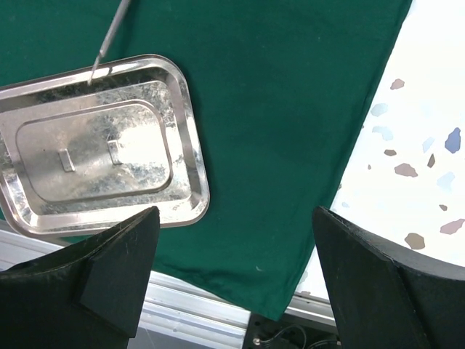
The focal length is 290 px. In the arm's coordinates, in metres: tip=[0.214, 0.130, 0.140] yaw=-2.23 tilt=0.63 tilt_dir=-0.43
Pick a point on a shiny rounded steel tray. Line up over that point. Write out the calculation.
Shiny rounded steel tray: at (100, 152)
Where the gripper would land: (259, 162)
Offset right in the image ≈ -0.162 m
Offset up in the image ≈ 0.007 m
Image right, in the arm's axes = (cos(yaw), sin(yaw)) = (cos(-2.23), sin(-2.23)) = (-0.612, -0.790)
Image up, in the arm's axes = (-sin(yaw), cos(yaw)) = (0.790, -0.612)
Move = offset right · image right + offset up · image up = -0.162 · (-0.612, -0.790) + 0.007 · (0.790, -0.612) = (0.105, 0.124) m
New position = tip + move = (0.214, 0.130) + (0.105, 0.124) = (0.319, 0.254) m
Length of the move = √(0.105² + 0.124²) = 0.162 m
Lined up before the move (within 0.02 m)? 0.162 ≥ 0.02, so no
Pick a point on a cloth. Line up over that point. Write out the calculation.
Cloth: at (283, 73)
Where the gripper would land: (259, 162)
Offset right in the image ≈ 0.020 m
Offset up in the image ≈ 0.080 m
Image right, in the arm's axes = (cos(yaw), sin(yaw)) = (cos(-2.23), sin(-2.23)) = (-0.612, -0.790)
Image up, in the arm's axes = (-sin(yaw), cos(yaw)) = (0.790, -0.612)
Move = offset right · image right + offset up · image up = 0.020 · (-0.612, -0.790) + 0.080 · (0.790, -0.612) = (0.051, -0.065) m
New position = tip + move = (0.214, 0.130) + (0.051, -0.065) = (0.265, 0.065) m
Length of the move = √(0.051² + (-0.065)²) = 0.083 m
Lined up before the move (within 0.02 m)? 0.083 ≥ 0.02, so no
